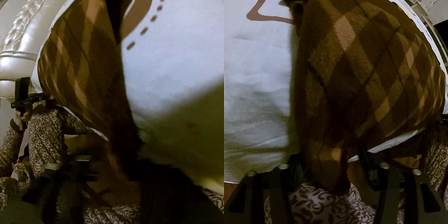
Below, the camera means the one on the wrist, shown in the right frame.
### What's the as-the-crow-flies distance from the point at (366, 159) to the point at (251, 42)? Report lengths in mm. Leave out the unit.
115

### What's the as-the-crow-flies distance from the point at (292, 174) to the point at (257, 60)? Report lengths in mm. Leave out the unit.
78

### What's the as-the-crow-flies distance from the point at (376, 171) to the point at (243, 71)? Report lengths in mm. Leave out the unit.
107

### Guess how far the point at (292, 174) is from the lens. Report lengths in mm. Leave out the unit.
70

### Tell me the distance from the viewpoint to the point at (366, 159). Report lengths in mm. Leave out the unit.
87

### Which is nearest the camera out of the point at (243, 71) and the point at (376, 171)?
point at (243, 71)

### What's the camera depth reading for the point at (257, 60)? Report lengths in mm. Leave out the unit.
45

